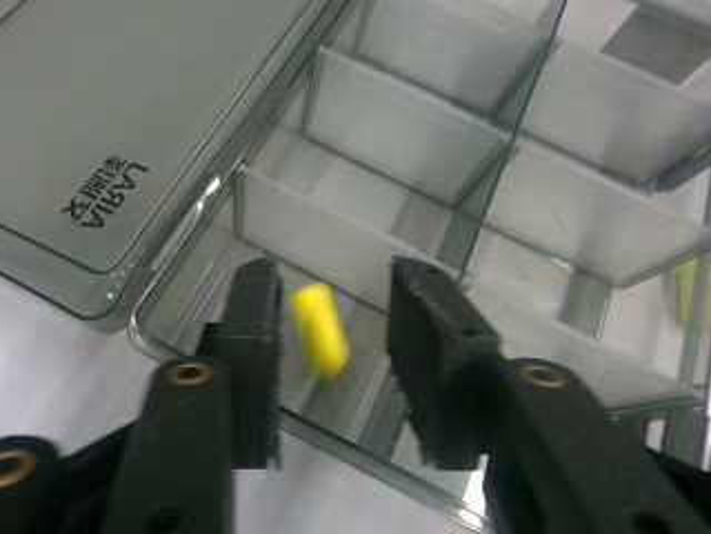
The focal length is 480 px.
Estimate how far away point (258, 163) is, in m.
0.174
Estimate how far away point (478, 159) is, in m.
0.150
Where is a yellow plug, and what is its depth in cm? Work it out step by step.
Pixel: (323, 332)
Edges: (306, 286), (335, 375)
Size in the image = √((335 - 306)² + (375 - 286)²) = 94 px
Physical size ≈ 2.8 cm
Depth = focal length × physical size / size in the image = 480 × 2.8 / 94 = 14.3 cm
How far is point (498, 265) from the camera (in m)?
0.169
